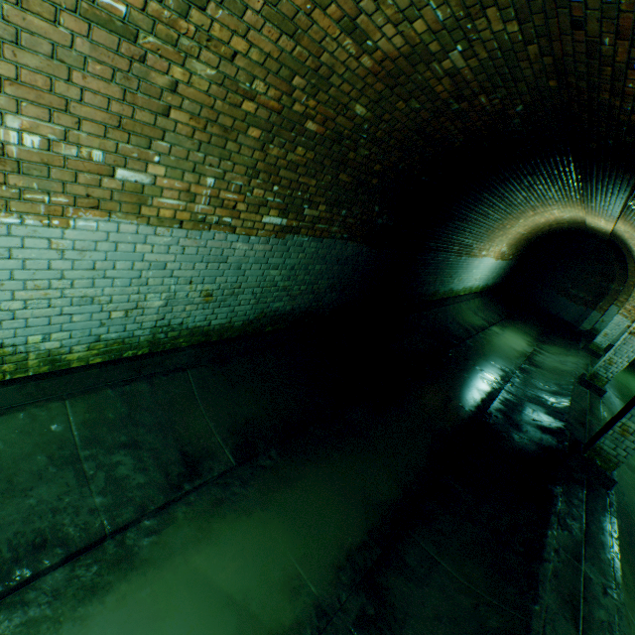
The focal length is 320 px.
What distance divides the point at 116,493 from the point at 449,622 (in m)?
3.29

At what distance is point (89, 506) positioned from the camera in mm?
2754

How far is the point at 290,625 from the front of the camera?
2.67 metres

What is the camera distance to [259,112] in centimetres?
285

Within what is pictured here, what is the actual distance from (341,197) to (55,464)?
14.3 ft

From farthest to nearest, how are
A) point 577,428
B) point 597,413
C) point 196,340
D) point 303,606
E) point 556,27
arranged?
point 597,413 → point 577,428 → point 196,340 → point 303,606 → point 556,27

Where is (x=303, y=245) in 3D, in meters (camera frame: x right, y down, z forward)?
(-0.21, -1.03, 4.55)

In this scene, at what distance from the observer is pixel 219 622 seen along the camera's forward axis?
2.53 m

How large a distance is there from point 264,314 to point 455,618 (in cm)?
401

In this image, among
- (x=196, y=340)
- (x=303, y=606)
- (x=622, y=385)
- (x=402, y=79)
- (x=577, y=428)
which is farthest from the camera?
(x=622, y=385)

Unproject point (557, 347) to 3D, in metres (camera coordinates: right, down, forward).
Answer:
(9.92, 1.25, 13.14)

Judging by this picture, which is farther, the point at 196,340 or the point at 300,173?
the point at 196,340

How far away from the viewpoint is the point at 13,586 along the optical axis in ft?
7.33

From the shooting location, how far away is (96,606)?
2.36m

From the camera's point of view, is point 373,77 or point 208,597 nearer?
point 208,597

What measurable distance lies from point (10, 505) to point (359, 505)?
3345 millimetres

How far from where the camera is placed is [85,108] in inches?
84.7

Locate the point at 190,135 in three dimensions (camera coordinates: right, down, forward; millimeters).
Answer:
(-1065, -1533, 2674)

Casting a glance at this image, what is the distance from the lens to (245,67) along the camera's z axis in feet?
8.10

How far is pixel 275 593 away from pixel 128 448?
6.42ft

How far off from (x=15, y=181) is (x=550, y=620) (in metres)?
5.76

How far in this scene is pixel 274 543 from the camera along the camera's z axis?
125 inches

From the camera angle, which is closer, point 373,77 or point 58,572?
point 58,572
